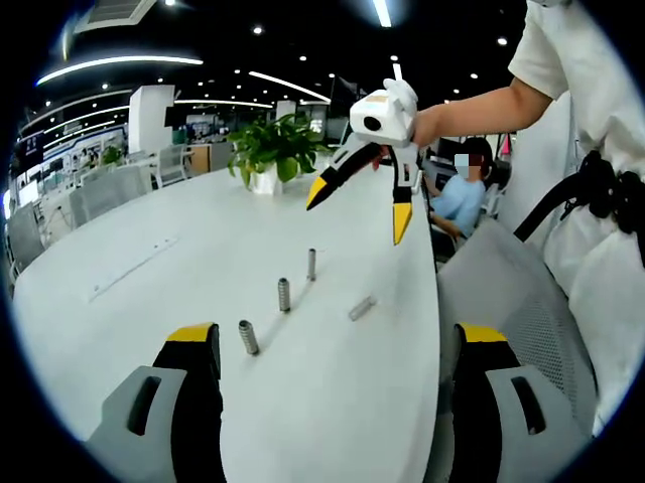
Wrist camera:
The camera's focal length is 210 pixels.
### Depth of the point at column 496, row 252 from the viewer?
In this image, the depth of the point at column 496, row 252 is roughly 27 centimeters.

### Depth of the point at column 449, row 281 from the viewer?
In this image, the depth of the point at column 449, row 281 is roughly 35 centimeters.

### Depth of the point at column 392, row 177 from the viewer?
In this image, the depth of the point at column 392, row 177 is roughly 128 centimeters.

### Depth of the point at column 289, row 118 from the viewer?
In this image, the depth of the point at column 289, row 118 is roughly 64 centimeters.

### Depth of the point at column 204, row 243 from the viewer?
In this image, the depth of the point at column 204, row 243 is roughly 42 centimeters.

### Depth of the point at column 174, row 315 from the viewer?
In this image, the depth of the point at column 174, row 315 is roughly 24 centimeters.

